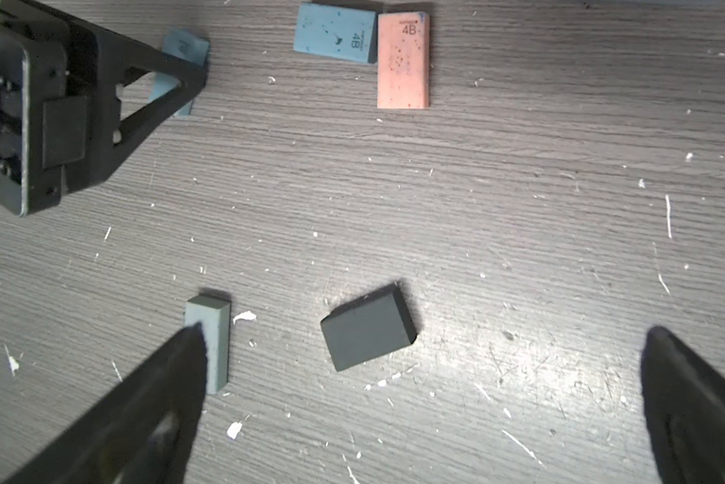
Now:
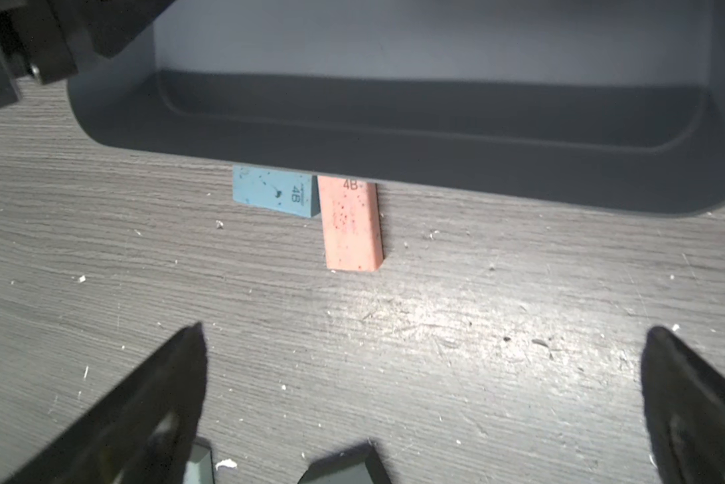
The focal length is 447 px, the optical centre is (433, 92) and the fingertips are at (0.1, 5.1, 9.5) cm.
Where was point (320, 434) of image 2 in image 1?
[346, 278]
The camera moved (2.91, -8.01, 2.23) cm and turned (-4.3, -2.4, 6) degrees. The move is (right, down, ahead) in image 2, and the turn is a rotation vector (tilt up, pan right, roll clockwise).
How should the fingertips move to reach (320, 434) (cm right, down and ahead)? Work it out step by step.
Same point in image 1: (346, 278)
Lens distortion: small
Without the rotation = (346, 278) rotated by (4.3, 2.4, -6) degrees = (385, 246)
Shift in y = 246 - 434 = -188 px
Pixels from centre = 246 - 92 = 154 px
Depth = (focal length * move down - pixels from centre * move ahead) / shift = (447 * (-8.01) - 154 * 2.23) / (-188) = (-3580.47 - 343.42) / (-188) = -3923.89 / (-188) = 20.9 cm
Right of the camera: about -5.3 cm
Down from the camera: about 14.9 cm
From the fingertips = (right, down, depth) - fingertips = (-5.3, 14.9, 20.9) - (0.1, 5.1, 9.5) = (-5.4, 9.8, 11.4) cm
Would closing now pinch that exact spot? no
